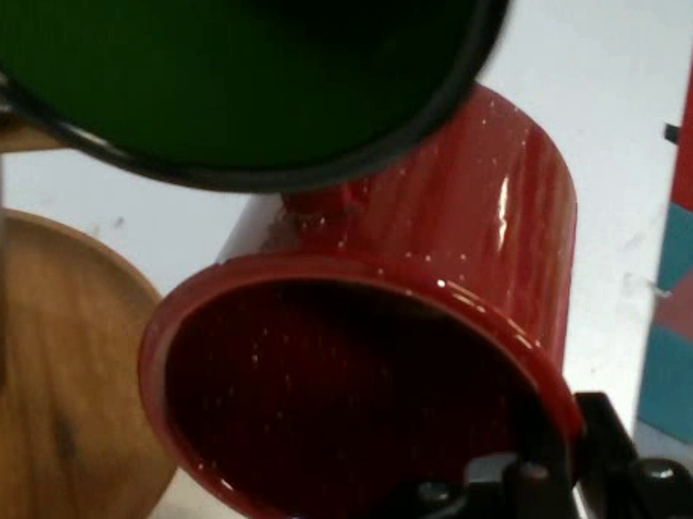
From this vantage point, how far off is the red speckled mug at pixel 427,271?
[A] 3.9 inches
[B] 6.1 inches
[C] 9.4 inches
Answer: B
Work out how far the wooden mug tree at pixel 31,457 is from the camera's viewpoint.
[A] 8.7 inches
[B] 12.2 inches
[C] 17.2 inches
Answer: B
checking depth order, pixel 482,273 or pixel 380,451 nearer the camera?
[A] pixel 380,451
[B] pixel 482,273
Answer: B
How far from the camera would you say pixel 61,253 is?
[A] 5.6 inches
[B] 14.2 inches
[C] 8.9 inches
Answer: B
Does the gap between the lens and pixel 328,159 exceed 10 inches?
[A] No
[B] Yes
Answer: A
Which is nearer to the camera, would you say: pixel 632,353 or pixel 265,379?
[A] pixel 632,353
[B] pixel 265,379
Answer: B
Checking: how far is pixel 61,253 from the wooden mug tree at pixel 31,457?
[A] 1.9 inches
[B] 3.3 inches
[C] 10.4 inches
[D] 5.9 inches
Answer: B
